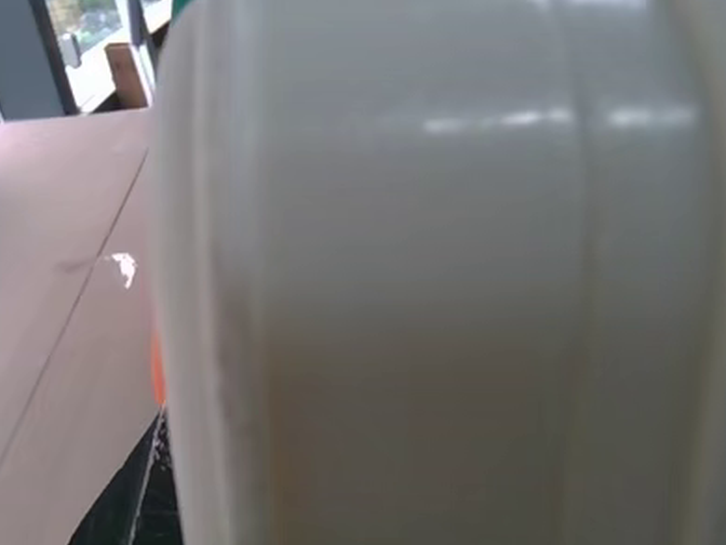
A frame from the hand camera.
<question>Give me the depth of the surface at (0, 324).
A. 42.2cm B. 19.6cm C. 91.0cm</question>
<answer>A.</answer>
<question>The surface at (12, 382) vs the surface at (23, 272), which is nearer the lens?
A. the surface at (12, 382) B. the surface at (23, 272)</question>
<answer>A.</answer>
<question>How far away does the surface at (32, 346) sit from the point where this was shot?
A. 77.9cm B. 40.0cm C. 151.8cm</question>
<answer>B.</answer>
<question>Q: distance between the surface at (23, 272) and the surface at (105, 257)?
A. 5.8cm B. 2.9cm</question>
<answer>A.</answer>
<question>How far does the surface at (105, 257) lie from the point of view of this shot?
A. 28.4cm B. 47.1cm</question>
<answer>B.</answer>
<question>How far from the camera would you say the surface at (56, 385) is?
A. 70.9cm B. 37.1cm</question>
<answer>B.</answer>
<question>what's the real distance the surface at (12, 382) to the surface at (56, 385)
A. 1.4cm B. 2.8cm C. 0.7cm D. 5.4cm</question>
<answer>B.</answer>
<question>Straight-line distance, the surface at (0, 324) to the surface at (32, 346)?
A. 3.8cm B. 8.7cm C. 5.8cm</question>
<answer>A.</answer>
